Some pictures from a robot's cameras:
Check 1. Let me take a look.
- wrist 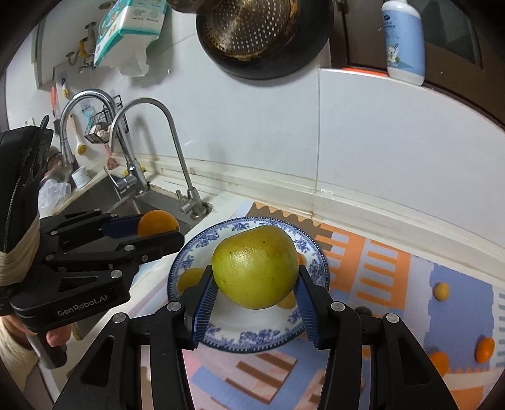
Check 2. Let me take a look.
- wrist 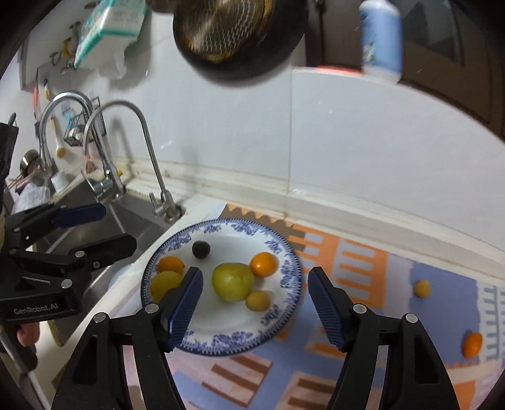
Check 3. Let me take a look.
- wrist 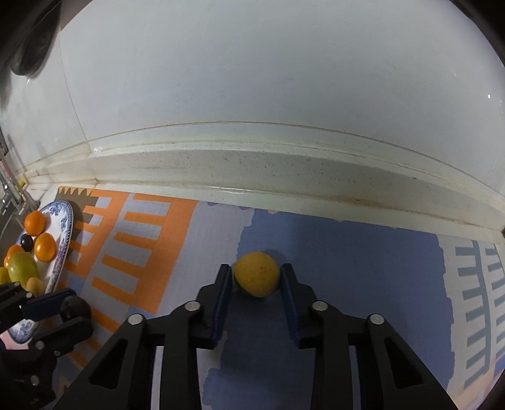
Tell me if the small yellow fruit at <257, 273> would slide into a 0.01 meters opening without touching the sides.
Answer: no
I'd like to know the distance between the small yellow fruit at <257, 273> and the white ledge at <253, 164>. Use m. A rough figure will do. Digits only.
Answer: 0.10
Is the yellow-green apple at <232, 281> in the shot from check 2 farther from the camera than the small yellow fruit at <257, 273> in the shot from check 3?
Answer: yes
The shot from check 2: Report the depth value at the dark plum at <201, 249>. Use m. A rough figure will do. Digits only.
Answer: 0.27
